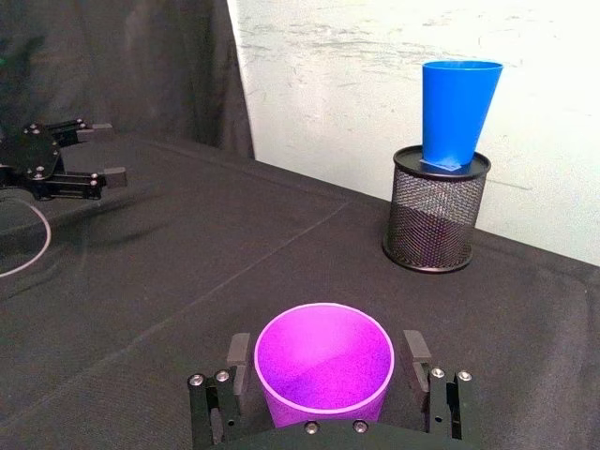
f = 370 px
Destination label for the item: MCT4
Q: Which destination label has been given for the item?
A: The destination label given for the item is MCT4.
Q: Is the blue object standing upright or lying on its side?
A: Standing upright
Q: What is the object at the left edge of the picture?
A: It is a black robotic gripper with two fingers.
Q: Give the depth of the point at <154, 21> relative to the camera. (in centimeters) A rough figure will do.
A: about 81 cm
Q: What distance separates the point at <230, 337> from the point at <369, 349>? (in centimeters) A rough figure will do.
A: about 14 cm
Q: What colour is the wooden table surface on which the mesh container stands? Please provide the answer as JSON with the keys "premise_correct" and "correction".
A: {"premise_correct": false, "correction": "The visible surface is not bare wood; it is covered with dark fabric."}
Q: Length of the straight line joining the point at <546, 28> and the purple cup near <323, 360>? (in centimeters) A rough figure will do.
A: about 57 cm
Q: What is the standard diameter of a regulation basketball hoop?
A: A regulation basketball hoop has an inner diameter of 18 inches, or approximately 46 centimetres.
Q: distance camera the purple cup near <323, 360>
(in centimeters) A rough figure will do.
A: about 21 cm
